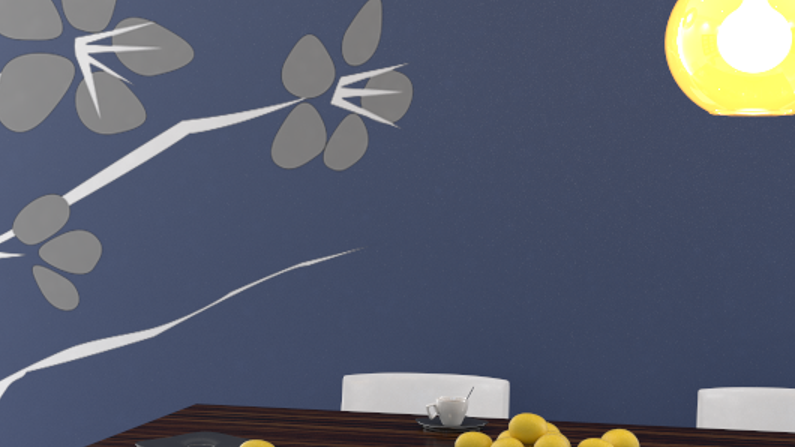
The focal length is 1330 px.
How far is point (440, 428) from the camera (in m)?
3.241
